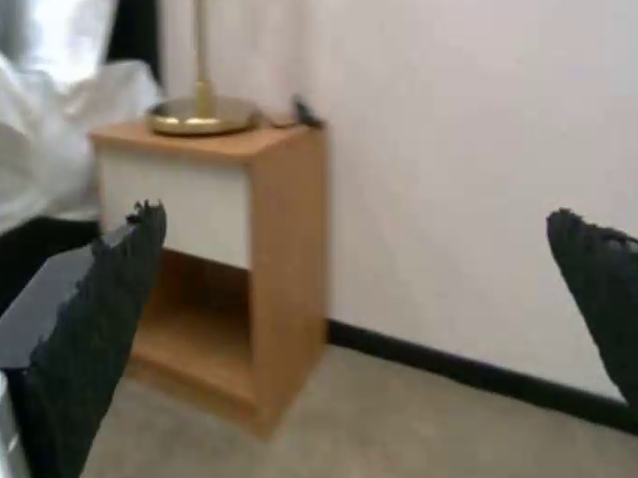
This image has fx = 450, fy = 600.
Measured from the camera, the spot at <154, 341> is 106.6 cm away.
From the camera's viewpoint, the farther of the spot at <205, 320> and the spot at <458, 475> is the spot at <205, 320>.
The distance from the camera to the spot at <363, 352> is 115.2 cm.
